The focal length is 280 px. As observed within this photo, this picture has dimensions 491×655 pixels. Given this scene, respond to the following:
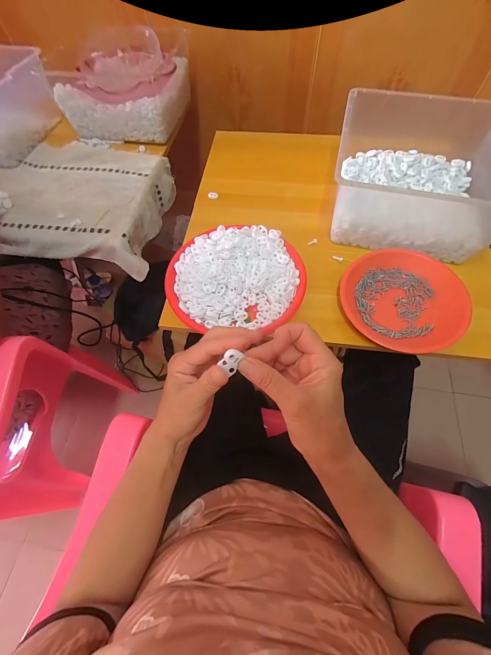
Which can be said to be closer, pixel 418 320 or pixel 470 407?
pixel 418 320

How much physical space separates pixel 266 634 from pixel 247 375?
0.620 ft

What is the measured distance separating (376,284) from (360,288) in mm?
30

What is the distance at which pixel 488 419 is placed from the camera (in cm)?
89.5

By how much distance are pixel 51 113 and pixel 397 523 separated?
43.50 inches

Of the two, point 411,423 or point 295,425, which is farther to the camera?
point 411,423

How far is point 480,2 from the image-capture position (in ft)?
1.87

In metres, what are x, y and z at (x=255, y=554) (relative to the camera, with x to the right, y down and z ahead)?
(0.010, 0.221, 0.268)

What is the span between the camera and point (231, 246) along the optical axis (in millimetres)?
489

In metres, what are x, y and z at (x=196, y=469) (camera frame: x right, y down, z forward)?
(-0.074, 0.216, 0.419)

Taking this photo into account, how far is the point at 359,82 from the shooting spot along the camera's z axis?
2.415 ft

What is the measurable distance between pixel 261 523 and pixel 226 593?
7.1cm

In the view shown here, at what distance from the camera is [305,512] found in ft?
1.07

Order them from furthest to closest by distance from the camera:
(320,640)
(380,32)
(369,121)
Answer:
(380,32), (369,121), (320,640)

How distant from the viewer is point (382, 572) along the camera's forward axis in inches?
10.45

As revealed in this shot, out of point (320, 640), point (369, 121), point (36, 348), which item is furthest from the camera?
point (369, 121)

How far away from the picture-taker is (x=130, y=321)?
2.461 feet

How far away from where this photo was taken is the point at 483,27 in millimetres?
600

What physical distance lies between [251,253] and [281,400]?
1.084 feet

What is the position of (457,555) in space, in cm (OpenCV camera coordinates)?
(24.9, 26.8, 32.4)

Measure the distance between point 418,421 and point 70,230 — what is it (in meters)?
1.08

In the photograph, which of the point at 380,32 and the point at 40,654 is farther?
the point at 380,32

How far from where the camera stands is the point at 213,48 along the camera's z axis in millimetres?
718
